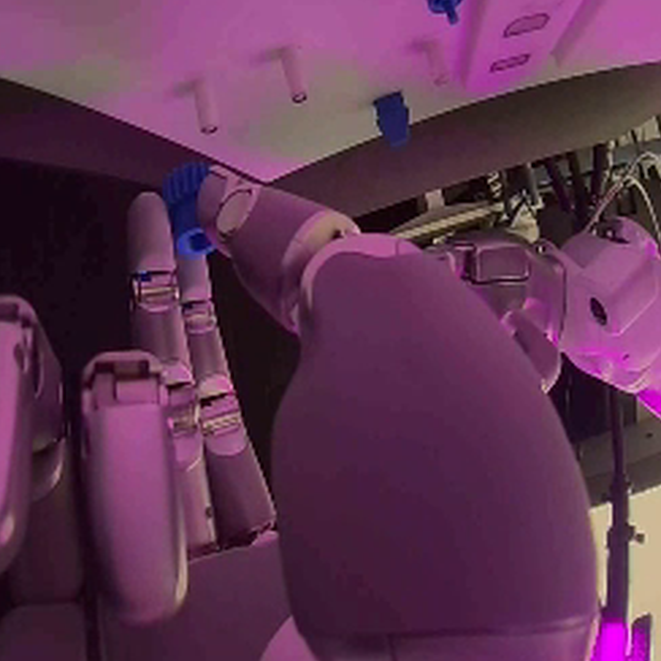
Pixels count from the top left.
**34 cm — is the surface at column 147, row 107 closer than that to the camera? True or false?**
True.

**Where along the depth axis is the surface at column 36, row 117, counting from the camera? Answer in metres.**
About 0.11 m.

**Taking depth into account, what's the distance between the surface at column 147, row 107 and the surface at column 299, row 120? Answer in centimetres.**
About 10 cm.

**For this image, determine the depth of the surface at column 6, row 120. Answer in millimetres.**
About 102 mm.

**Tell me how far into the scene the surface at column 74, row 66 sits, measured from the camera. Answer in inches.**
About 4 in.

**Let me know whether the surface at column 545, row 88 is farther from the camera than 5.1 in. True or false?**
True.

